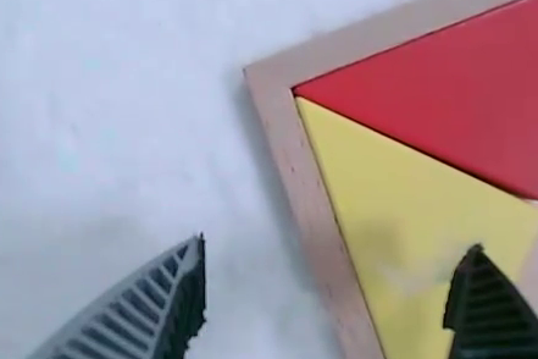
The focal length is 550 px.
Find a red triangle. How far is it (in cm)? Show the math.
Position in the image: (481, 98)
Endpoints: (460, 23), (529, 198)
Size in pixels = √((529 − 460)² + (198 − 23)²) = 188 px
True size ≈ 4.6 cm
Distance from the camera = focal length × true size ÷ size in pixels = 550 × 4.6 ÷ 188 = 13.5 cm
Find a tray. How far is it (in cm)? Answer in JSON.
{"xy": [276, 126], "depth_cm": 14.2}
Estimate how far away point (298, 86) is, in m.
0.142
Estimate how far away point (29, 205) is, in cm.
15.8
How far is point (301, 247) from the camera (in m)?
0.148
